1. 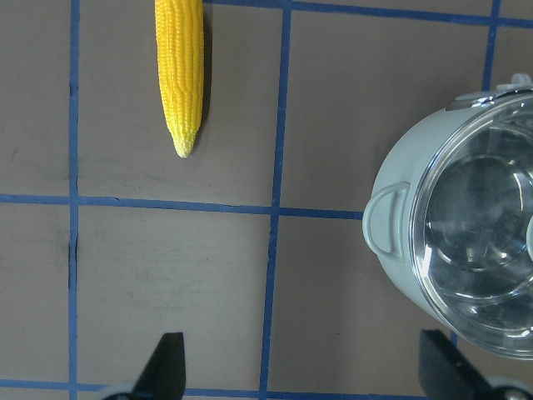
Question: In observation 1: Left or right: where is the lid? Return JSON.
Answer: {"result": "right"}

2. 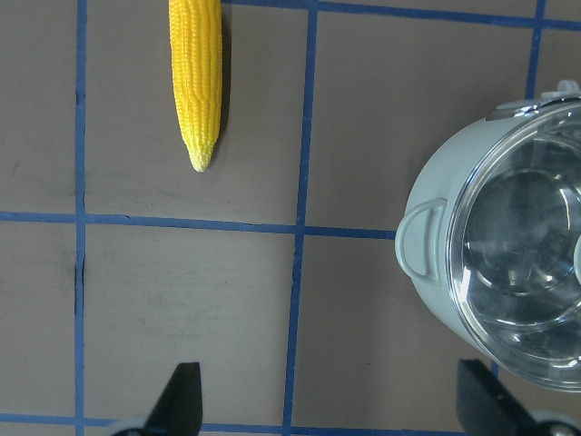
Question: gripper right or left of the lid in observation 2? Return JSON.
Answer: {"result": "left"}

